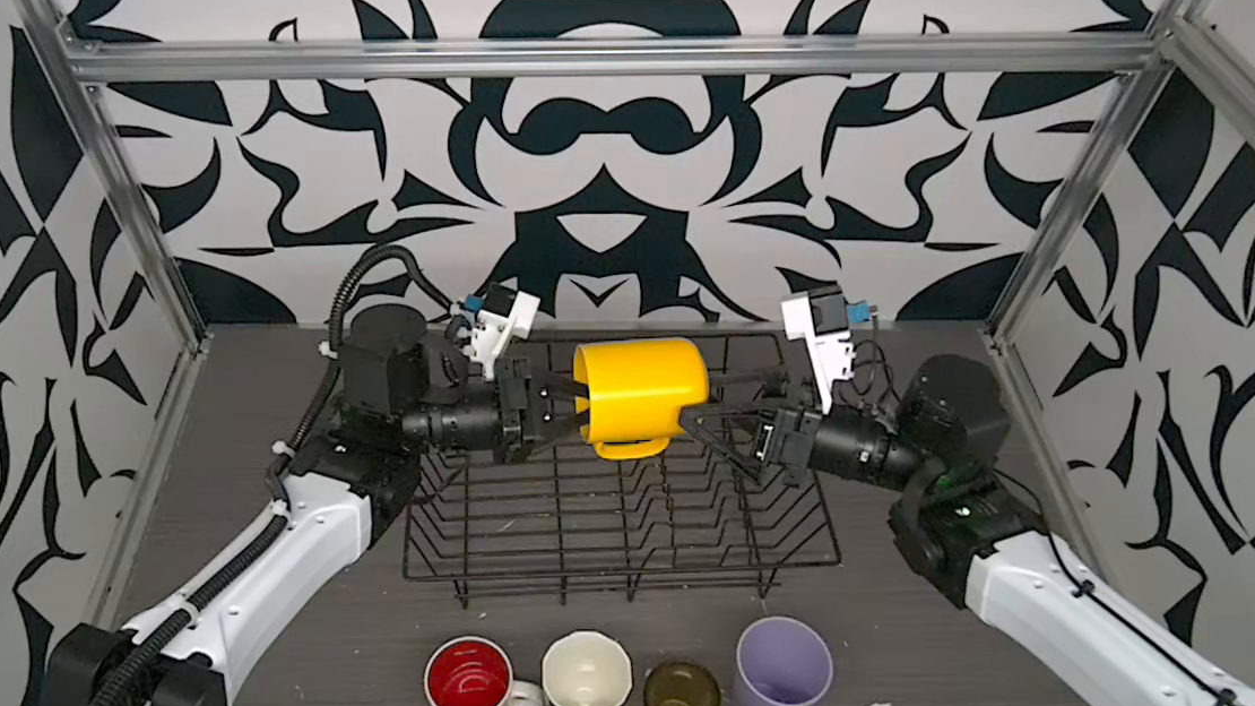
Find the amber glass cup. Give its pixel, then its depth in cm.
(682, 702), 87.6 cm
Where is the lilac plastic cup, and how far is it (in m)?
(782, 661), 0.814 m
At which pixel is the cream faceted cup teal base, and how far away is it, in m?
(588, 681), 0.878 m
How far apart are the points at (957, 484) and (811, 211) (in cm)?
61.5
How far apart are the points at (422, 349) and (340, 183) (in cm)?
55.3
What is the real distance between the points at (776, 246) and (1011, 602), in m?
0.71
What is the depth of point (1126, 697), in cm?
48.7
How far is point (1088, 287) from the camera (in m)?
1.10
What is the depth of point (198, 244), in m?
1.15
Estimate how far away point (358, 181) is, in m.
1.09
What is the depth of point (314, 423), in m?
0.66
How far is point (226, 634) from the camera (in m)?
0.48
